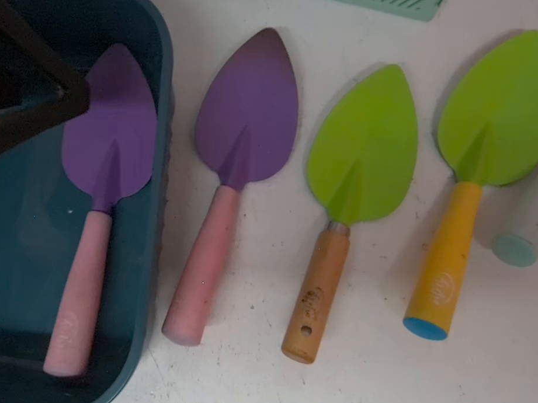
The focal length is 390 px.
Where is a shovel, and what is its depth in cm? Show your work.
Position in the image: (85, 274)
Opposite edges: (80, 374), (120, 44)
Size in pixels = sqrt((120 - 80)**2 + (374 - 44)**2) = 332 px
Actual size ~ 22.0 cm
Distance = focal length * actual size / size in pixels = 390 * 22.0 / 332 = 25.8 cm
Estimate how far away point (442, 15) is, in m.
0.302
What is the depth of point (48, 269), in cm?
28.9
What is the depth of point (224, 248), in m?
0.269
